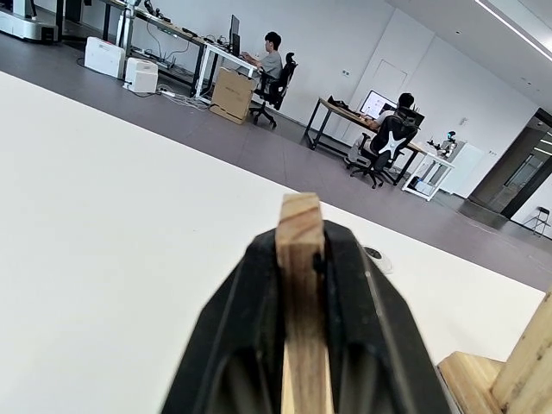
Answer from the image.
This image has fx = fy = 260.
Where along the depth axis is the point at (284, 255), counting from the camera?
=> Roughly 2.7 in from the viewpoint.
does the point at (134, 291) sit further than 6 in away from the lens
(Y/N)
=> Y.
hey which is further back, the point at (306, 254) or the point at (73, 279)
=> I'd go with the point at (73, 279).
Estimate the distance between the camera and the point at (264, 261).
=> Looks like 2.6 in.
What distance separates the point at (343, 268) from the camera?
=> I'd say 2.5 in.
